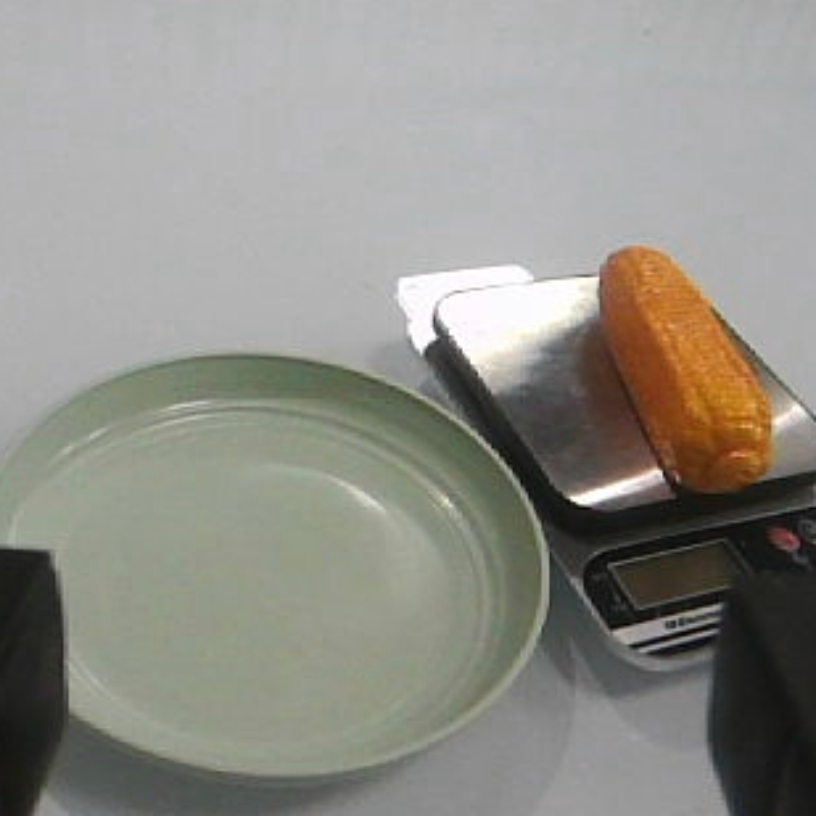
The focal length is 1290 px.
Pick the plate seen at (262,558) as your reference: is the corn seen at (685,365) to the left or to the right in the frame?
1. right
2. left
1

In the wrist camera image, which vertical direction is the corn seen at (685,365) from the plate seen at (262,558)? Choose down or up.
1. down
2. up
2

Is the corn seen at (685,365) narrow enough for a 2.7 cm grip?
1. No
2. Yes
1

